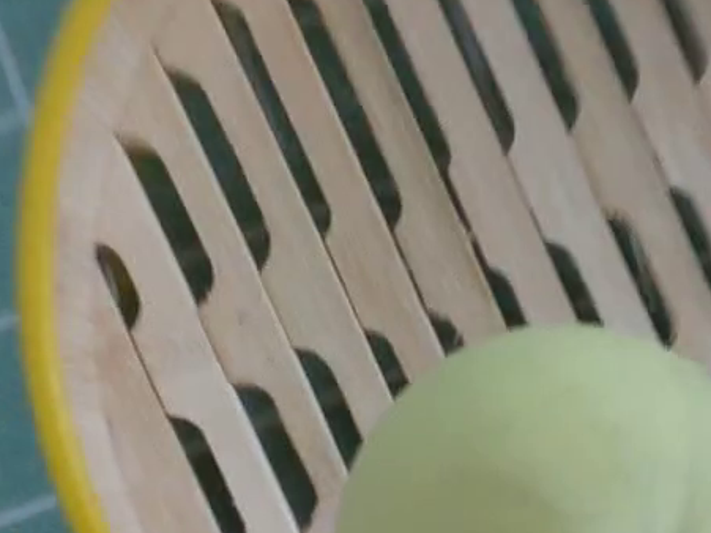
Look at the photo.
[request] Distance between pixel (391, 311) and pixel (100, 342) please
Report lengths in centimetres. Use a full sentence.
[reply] Pixel (391, 311) and pixel (100, 342) sit about 5.7 centimeters from each other.
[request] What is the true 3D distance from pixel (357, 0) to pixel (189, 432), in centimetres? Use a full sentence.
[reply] Taking depth into account, pixel (357, 0) and pixel (189, 432) are 9.3 centimeters apart.
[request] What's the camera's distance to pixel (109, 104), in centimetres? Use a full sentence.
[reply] Seen from the camera, pixel (109, 104) lies at a depth of 28.5 centimeters.
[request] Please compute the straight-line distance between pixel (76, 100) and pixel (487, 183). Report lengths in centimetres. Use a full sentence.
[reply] A straight line from pixel (76, 100) to pixel (487, 183) would be 8.0 centimeters long.
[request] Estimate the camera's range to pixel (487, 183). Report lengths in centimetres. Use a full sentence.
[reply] The depth at pixel (487, 183) is 28.7 centimeters.
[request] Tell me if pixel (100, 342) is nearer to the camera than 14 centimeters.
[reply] No.
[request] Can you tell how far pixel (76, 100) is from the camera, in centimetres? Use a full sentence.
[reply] Pixel (76, 100) sits 27.7 centimeters from the camera.
